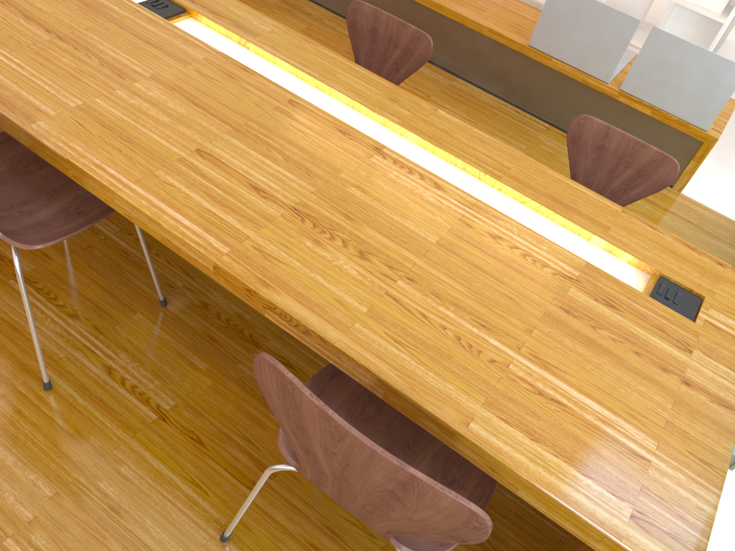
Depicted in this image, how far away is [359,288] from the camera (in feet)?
3.62

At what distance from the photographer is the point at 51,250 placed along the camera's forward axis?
1.80 meters

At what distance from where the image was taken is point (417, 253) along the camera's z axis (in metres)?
1.19

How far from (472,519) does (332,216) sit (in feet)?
2.07

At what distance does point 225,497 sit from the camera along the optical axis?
1418 millimetres

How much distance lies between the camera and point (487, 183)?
1424mm

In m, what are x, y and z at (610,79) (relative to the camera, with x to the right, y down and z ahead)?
(1.21, -0.98, 3.17)

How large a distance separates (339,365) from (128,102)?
746 mm

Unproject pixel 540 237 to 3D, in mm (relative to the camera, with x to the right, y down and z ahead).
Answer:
(353, -77, 1298)

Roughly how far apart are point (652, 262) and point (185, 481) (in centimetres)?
111

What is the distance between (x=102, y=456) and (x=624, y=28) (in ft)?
9.44

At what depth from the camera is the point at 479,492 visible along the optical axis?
3.65 feet

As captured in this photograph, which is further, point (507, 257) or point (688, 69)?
point (688, 69)

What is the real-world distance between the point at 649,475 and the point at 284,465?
59cm

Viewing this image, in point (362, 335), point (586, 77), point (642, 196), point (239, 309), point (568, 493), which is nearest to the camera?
point (568, 493)

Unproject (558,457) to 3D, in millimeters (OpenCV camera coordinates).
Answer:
(283, 270, 946)

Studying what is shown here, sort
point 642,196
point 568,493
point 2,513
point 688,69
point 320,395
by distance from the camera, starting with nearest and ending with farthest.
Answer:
point 568,493 < point 320,395 < point 2,513 < point 642,196 < point 688,69

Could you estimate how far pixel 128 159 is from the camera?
121 centimetres

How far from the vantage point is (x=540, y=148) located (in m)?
3.29

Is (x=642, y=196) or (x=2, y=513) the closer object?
(x=2, y=513)

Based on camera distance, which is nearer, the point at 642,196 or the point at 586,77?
the point at 642,196

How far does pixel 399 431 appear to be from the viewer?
1.19 meters

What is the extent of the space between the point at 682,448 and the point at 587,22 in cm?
264
